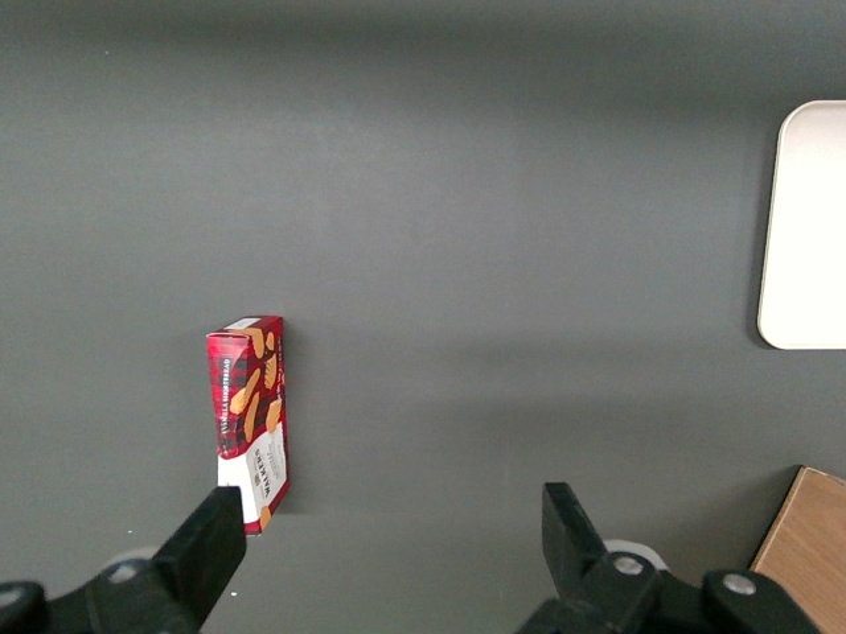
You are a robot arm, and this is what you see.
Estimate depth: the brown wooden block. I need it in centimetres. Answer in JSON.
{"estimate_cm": 53.8}
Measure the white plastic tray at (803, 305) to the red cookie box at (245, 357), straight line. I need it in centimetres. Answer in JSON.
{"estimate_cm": 57.9}
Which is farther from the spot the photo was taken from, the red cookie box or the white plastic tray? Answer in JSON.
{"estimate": "white plastic tray"}
